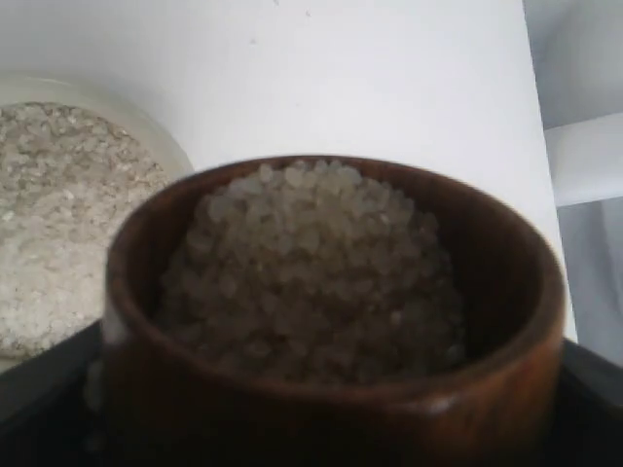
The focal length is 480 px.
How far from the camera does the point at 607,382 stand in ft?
0.25

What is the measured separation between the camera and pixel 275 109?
12.26 inches

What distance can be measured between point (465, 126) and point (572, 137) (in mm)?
122

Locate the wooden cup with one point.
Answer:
[331,419]

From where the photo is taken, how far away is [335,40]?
34.6 cm

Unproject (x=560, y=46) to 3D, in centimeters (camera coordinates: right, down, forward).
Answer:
(24.4, -16.4, 47.5)

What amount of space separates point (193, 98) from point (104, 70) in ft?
0.16

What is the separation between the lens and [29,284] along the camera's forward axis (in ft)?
0.59

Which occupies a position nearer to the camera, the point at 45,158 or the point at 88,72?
the point at 45,158

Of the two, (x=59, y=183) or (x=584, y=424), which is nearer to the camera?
(x=584, y=424)

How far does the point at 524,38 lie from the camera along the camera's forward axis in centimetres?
45.6

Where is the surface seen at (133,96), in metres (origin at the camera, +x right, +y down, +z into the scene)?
(-0.098, -0.065, 0.267)

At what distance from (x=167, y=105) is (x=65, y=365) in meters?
0.22

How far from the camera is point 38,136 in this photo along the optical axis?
0.19 metres

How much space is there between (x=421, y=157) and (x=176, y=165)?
0.21 meters

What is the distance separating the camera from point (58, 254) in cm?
18.8

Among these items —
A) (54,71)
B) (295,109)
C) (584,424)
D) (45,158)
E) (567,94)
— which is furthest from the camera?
(567,94)

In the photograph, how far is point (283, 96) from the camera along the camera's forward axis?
12.44 inches
